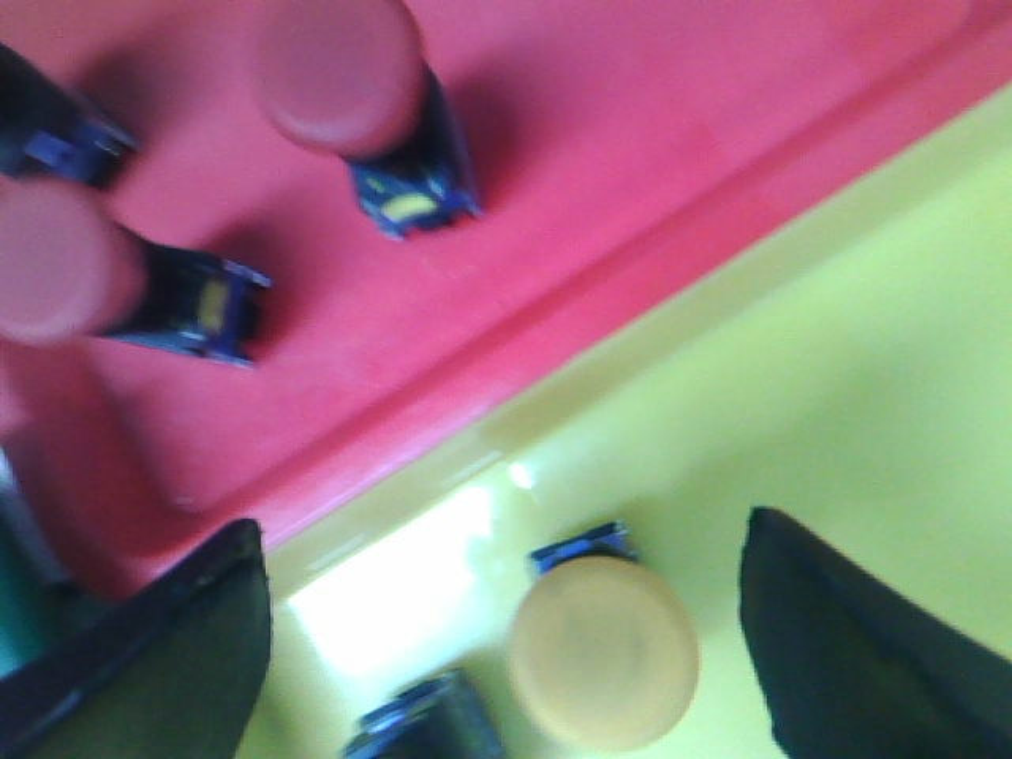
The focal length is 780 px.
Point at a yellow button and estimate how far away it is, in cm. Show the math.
Pixel: (603, 639)
Edge pixels: (509, 653), (698, 653)
Span in pixels = 698 - 509 = 189 px
Actual span: about 3.7 cm
Distance from the camera = focal length * actual span / span in pixels = 780 * 3.7 / 189 = 15.3 cm
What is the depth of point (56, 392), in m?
0.25
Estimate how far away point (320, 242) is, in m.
0.25
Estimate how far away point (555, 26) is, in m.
0.24
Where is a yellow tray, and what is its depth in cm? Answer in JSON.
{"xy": [827, 383], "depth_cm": 22.3}
